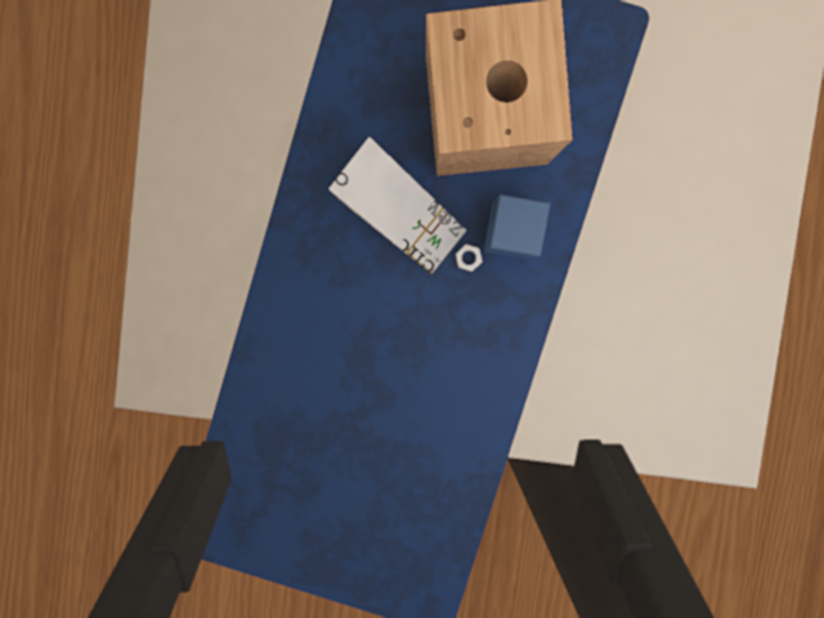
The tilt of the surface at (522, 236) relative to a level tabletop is 0 degrees.
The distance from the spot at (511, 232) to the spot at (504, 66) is 116 millimeters.
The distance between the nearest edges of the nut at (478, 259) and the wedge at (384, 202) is 6 millimeters.
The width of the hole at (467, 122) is 7 millimeters.
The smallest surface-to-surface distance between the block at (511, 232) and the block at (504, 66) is 27 millimeters.
